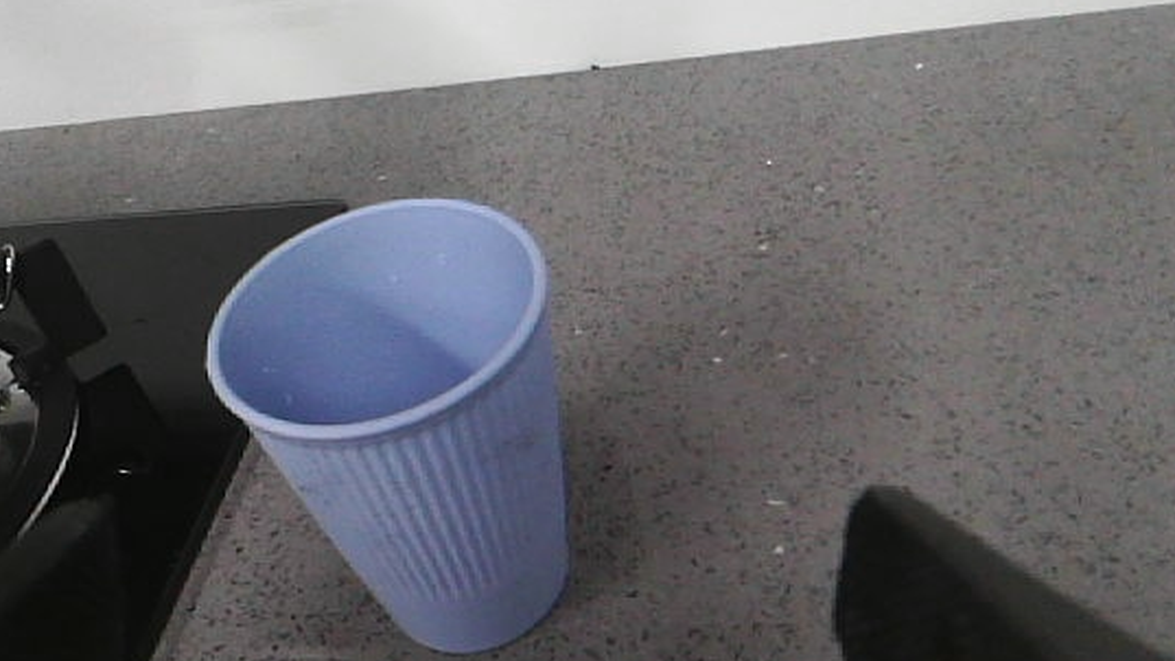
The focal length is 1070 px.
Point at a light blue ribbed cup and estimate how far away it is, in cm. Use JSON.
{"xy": [381, 349], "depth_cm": 29.9}
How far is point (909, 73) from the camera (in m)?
0.460
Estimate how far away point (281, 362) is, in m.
0.273
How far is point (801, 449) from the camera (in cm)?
32.5
